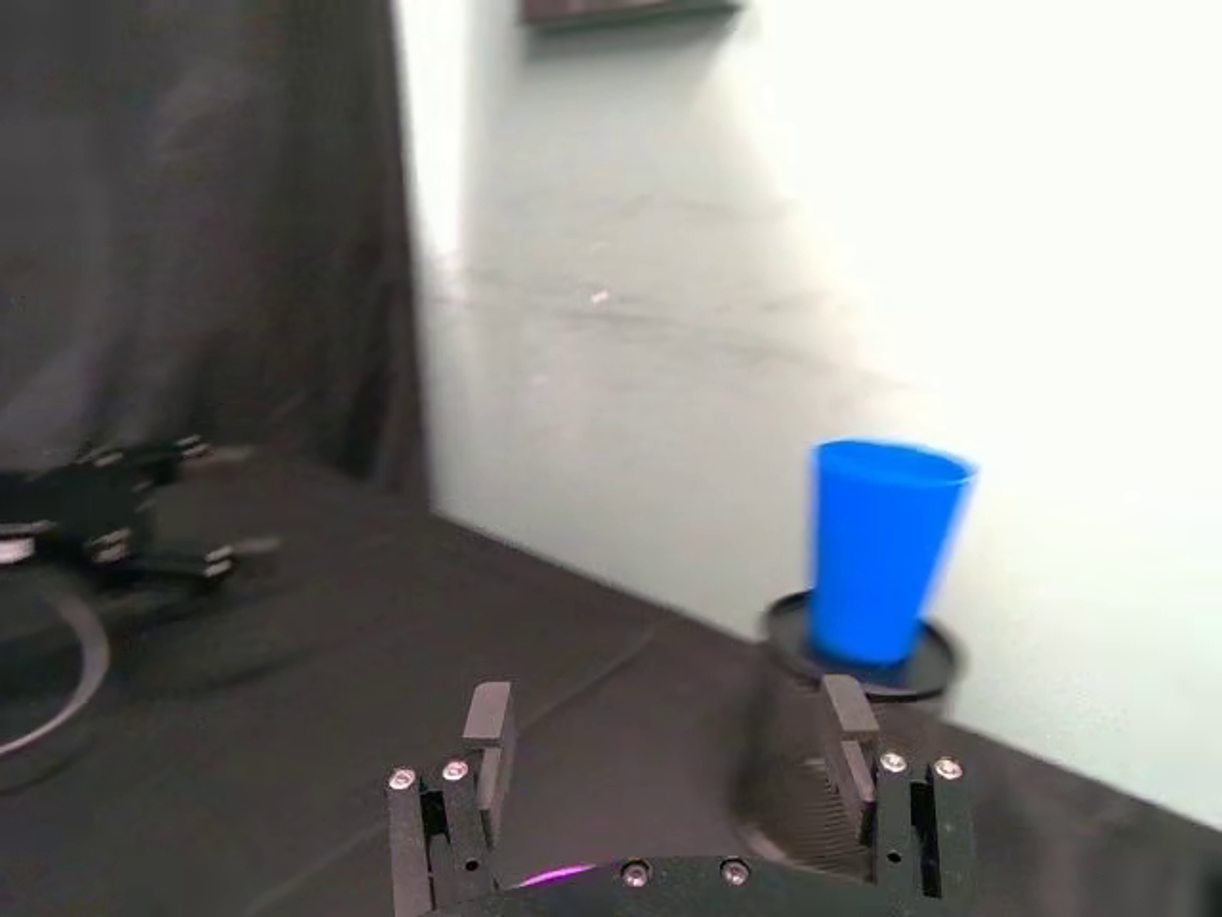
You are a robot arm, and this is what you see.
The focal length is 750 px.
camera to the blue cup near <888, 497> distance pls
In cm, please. Roughly 27.9 centimetres
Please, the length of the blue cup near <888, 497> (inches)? Roughly 3.7 inches
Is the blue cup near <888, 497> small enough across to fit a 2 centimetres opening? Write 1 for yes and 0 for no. 0
